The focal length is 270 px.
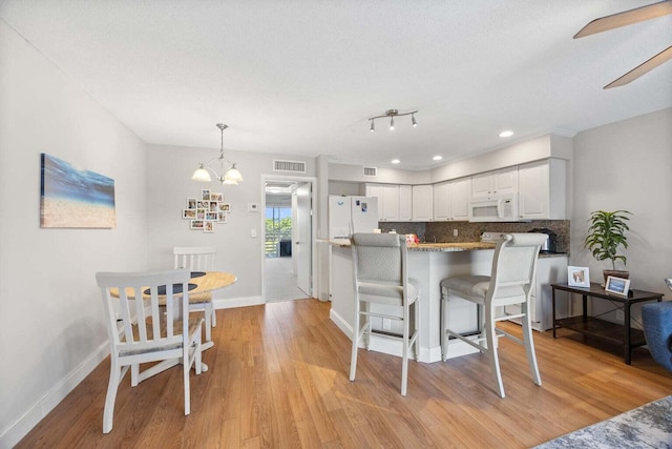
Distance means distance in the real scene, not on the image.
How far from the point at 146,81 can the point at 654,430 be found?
422cm

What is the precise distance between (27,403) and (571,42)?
4086 mm

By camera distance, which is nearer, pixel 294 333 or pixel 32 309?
pixel 32 309

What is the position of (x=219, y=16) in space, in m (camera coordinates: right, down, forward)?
(-0.64, -1.15, 1.49)

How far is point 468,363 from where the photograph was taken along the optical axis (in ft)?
7.89

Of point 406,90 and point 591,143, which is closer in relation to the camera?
point 406,90

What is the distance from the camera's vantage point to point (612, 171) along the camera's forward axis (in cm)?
309

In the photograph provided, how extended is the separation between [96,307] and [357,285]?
7.81 ft

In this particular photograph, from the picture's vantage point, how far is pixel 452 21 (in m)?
1.52

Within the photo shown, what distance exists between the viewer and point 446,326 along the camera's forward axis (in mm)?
2416

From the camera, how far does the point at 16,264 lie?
1596 millimetres

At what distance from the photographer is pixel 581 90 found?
92.8 inches

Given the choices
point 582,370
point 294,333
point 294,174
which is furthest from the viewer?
point 294,174

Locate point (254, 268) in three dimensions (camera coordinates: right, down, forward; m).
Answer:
(-1.28, 0.69, 4.21)

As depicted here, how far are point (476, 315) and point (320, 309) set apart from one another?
7.02 ft

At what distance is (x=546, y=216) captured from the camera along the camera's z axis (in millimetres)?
3373

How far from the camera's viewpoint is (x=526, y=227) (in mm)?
3926

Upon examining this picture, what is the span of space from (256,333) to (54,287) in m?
1.81

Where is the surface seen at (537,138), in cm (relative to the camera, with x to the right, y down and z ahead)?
(259, -111, 345)

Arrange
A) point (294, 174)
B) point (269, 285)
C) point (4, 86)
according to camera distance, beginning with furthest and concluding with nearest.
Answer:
point (269, 285) > point (294, 174) > point (4, 86)

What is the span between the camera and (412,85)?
2223mm

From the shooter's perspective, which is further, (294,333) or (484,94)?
(294,333)

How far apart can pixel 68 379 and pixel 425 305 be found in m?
2.87
